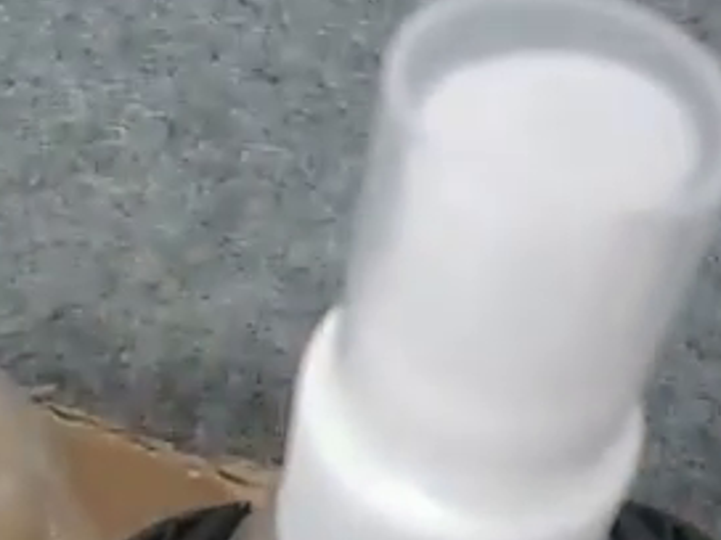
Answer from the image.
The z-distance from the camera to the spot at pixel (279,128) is 262 millimeters.
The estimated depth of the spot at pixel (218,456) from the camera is 220 millimeters.
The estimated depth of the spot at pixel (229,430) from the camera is 223 millimeters.
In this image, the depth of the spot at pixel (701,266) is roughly 245 millimeters.
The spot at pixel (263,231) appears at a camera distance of 247 millimeters.
